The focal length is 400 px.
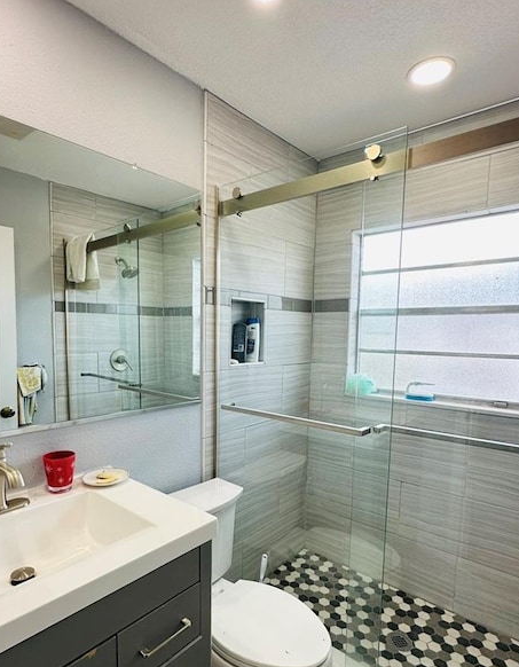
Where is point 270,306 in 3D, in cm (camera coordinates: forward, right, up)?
(218, 6, 13)

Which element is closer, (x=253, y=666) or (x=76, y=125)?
(x=253, y=666)

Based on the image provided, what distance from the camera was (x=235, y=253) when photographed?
6.44ft

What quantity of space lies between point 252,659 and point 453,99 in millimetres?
2314

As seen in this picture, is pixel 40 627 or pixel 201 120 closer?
pixel 40 627

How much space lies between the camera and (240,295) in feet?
6.54

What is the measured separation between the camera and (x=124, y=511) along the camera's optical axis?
3.71ft

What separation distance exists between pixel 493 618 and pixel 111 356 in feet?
7.07

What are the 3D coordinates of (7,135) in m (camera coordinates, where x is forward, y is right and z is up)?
(1.19, -0.74, 0.57)

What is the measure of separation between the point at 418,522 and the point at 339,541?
0.45 m

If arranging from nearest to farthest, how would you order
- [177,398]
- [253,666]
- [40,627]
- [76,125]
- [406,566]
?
[40,627], [253,666], [76,125], [177,398], [406,566]

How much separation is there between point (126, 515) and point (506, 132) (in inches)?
63.4

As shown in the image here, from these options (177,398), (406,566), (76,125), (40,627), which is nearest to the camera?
(40,627)

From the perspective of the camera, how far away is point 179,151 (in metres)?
1.70

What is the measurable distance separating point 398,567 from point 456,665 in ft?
1.56

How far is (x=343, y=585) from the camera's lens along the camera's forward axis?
1.91m

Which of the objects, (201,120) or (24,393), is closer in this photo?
(24,393)

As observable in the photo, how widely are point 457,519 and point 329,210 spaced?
1.69 metres

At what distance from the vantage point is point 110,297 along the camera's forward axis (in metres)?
1.47

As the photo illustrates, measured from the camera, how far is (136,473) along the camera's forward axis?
151 centimetres

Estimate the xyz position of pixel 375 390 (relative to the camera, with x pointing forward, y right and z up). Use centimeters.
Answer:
(180, 51, -27)

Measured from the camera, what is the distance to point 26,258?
122 cm

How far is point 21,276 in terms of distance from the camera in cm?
121
